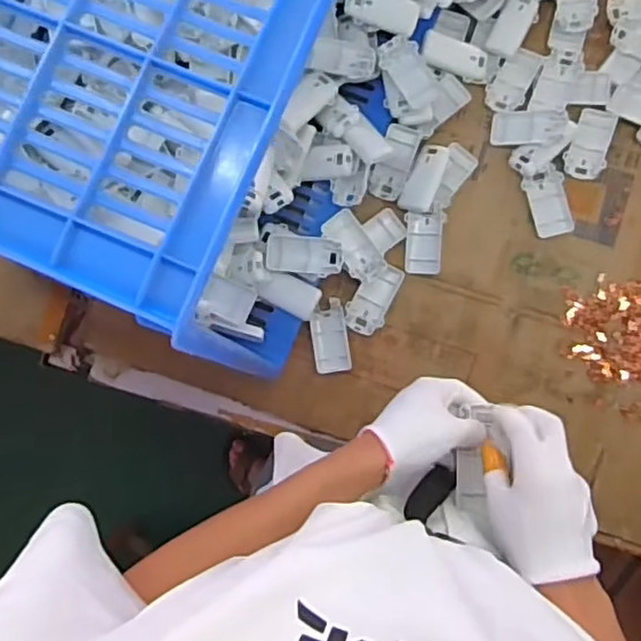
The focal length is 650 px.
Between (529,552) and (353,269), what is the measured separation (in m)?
0.42

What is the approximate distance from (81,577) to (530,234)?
652 mm

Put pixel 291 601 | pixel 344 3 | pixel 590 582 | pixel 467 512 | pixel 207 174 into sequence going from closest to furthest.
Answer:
pixel 291 601
pixel 207 174
pixel 590 582
pixel 467 512
pixel 344 3

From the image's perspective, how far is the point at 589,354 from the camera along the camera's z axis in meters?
0.79

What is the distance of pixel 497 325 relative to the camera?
805 millimetres

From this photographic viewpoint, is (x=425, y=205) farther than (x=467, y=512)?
Yes

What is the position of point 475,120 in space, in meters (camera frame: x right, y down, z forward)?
(0.201, -0.258, 0.834)

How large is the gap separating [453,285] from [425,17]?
13.11 inches

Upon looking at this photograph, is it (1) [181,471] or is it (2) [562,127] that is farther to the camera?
(1) [181,471]

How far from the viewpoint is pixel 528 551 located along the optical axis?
48.8cm

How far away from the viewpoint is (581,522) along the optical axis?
49.0cm

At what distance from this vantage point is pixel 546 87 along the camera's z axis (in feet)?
2.69

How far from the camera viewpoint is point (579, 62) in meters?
0.81

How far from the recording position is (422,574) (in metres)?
0.41

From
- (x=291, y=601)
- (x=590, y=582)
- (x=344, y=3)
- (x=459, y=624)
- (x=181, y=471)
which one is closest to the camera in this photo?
(x=291, y=601)

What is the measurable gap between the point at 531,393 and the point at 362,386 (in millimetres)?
207

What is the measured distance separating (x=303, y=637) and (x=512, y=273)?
59.6cm

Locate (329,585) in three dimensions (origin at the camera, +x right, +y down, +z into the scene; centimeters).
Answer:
(0.5, 14.2, 35.6)

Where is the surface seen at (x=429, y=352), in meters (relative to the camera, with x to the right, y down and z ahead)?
(0.136, 0.039, 0.815)

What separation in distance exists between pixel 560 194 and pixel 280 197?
34.6cm

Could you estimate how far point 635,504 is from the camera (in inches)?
30.29

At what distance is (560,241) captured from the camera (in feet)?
2.67

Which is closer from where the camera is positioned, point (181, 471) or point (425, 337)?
point (425, 337)
